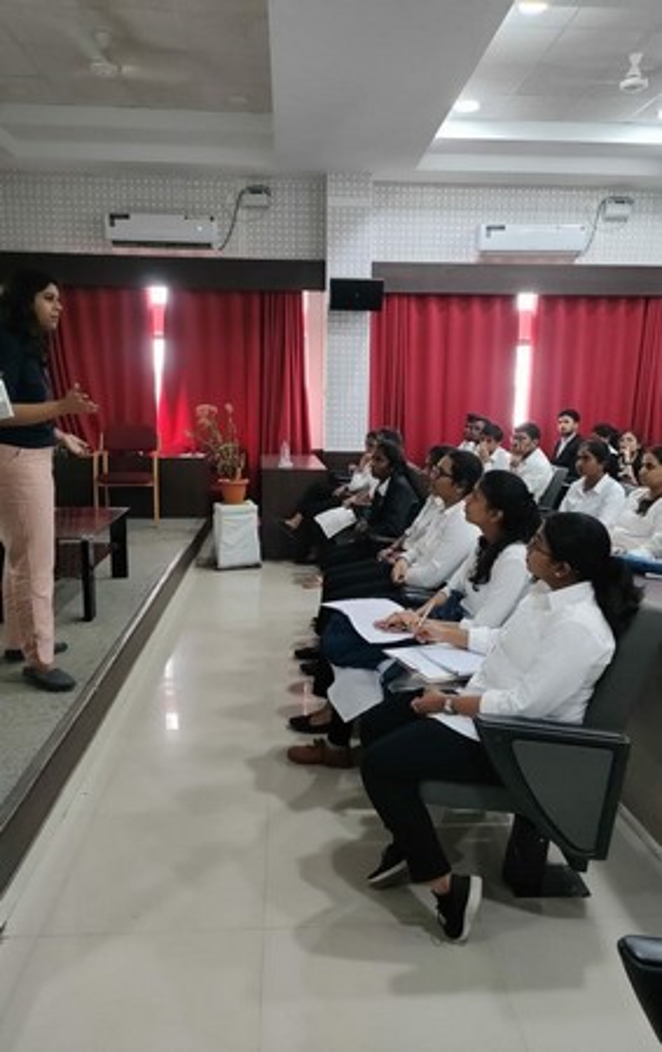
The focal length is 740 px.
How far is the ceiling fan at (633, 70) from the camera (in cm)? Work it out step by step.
Edges: (634, 52), (633, 92)
True span ≈ 23.7 cm
Apparent span = √((634 - 633)² + (92 - 52)²) = 40 px
Depth = focal length · true span / apparent span = 740 · 23.7 / 40 = 438.4 cm
